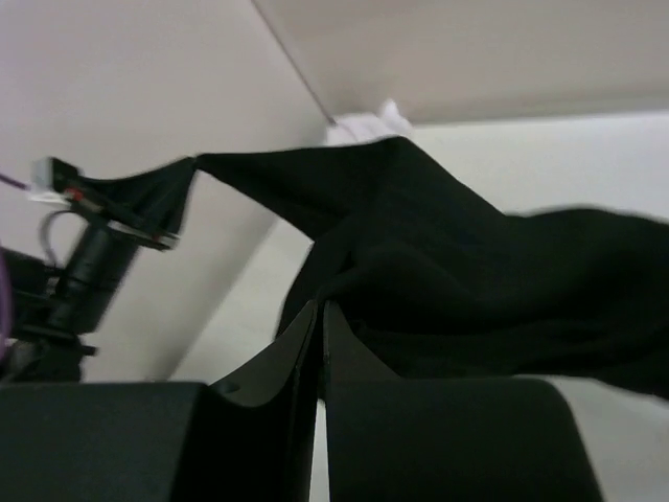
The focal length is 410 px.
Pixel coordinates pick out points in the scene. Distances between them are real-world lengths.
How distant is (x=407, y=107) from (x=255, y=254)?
445 millimetres

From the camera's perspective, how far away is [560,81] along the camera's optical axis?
0.636m

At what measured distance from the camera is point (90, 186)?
0.396m

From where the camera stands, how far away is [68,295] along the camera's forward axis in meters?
0.395

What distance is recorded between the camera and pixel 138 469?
0.030 m

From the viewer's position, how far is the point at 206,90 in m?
0.802

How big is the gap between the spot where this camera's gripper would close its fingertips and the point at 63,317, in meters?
0.361

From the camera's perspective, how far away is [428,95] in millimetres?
806

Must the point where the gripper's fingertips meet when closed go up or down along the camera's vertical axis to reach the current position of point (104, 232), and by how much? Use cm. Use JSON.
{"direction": "up", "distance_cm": 4.0}

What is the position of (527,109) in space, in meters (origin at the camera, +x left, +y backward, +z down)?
(-0.333, -0.711, -0.253)

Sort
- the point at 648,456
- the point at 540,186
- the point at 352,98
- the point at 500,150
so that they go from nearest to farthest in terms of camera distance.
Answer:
the point at 648,456, the point at 540,186, the point at 500,150, the point at 352,98

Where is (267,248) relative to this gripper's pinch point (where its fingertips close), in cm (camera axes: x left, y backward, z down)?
(13.9, -70.7, -3.2)

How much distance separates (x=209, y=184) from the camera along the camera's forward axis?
84.4 centimetres

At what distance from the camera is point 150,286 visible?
79.0 centimetres

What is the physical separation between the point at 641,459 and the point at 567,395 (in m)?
0.078

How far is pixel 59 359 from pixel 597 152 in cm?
70.9

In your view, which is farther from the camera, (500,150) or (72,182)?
(500,150)

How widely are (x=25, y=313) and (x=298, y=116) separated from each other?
74.0 cm

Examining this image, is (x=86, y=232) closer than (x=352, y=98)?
Yes

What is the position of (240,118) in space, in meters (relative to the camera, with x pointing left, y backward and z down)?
(0.202, -0.868, -0.288)

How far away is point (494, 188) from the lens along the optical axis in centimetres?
63.8

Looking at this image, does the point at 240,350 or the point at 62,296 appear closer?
the point at 62,296

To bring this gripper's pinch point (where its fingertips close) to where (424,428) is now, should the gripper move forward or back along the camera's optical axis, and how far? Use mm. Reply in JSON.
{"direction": "back", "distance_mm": 118}

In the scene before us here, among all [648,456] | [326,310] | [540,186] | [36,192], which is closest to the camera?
[326,310]

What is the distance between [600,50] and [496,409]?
0.707 m

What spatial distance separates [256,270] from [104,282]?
43.0 centimetres

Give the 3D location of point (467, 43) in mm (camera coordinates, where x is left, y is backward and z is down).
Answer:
(-214, -664, -344)
